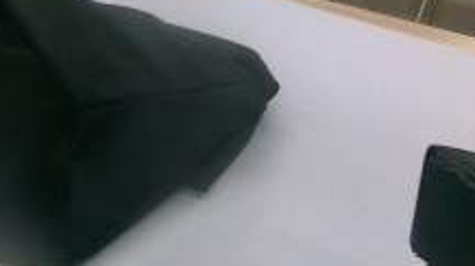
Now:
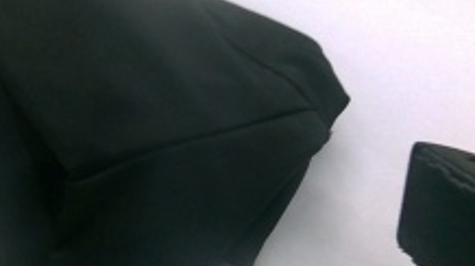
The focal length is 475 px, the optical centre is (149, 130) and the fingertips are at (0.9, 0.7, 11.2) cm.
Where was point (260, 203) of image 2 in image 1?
[211, 141]
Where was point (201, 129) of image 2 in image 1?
[168, 90]
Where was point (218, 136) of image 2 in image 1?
[180, 94]
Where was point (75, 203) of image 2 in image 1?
[83, 129]
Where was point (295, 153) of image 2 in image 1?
[233, 110]
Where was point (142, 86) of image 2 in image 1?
[128, 65]
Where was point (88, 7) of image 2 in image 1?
[92, 19]
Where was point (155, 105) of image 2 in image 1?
[137, 76]
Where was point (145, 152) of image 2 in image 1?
[131, 99]
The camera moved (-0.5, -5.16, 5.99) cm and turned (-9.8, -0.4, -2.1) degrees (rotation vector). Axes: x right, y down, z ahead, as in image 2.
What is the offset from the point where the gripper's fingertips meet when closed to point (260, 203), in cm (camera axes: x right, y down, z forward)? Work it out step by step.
In image 1: (211, 141)
Lens distortion: small
Corrected for the turn = (211, 141) rotated by (9.8, 0.4, 2.1) degrees = (216, 62)
Shift in y = 62 - 203 = -141 px
Pixels from centre = 62 - 130 = -68 px
Depth = (focal length * move down - pixels from centre * move ahead) / shift = (475 * (-5.16) - (-68) * 5.99) / (-141) = (-2451 - (-407.32)) / (-141) = -2043.68 / (-141) = 14.5 cm
Right of the camera = (x - centre x) * depth / focal length = (260 - 149) * 14.5 / 475 = 3.4 cm
Down from the camera = (y - centre y) * depth / focal length = (203 - 130) * 14.5 / 475 = 2.2 cm
Offset = (right, down, depth) - fingertips = (3.4, 2.2, 14.5) - (0.9, 0.7, 11.2) = (2.5, 1.5, 3.3) cm
Between the fingers? no
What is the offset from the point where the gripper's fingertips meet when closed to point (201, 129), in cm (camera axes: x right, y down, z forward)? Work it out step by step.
In image 1: (168, 90)
Lens distortion: small
Corrected for the turn = (168, 90) rotated by (9.8, 0.4, 2.1) degrees = (175, 7)
Shift in y = 7 - 129 = -122 px
Pixels from centre = 7 - 130 = -123 px
Depth = (focal length * move down - pixels from centre * move ahead) / shift = (475 * (-5.16) - (-123) * 5.99) / (-122) = (-2451 - (-736.77)) / (-122) = -1714.23 / (-122) = 14.1 cm
Right of the camera = (x - centre x) * depth / focal length = (201 - 149) * 14.1 / 475 = 1.5 cm
Down from the camera = (y - centre y) * depth / focal length = (129 - 130) * 14.1 / 475 = 0.0 cm
Offset = (right, down, depth) - fingertips = (1.5, 0.0, 14.1) - (0.9, 0.7, 11.2) = (0.6, -0.7, 2.9) cm
Between the fingers? no
